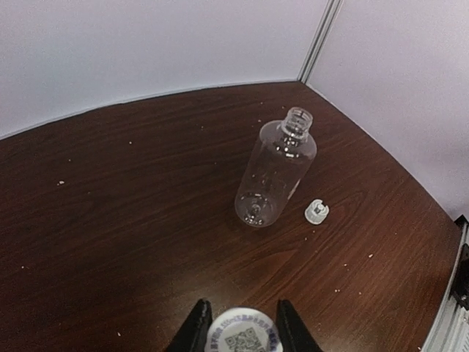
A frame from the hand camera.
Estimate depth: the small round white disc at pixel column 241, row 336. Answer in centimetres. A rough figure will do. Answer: 8
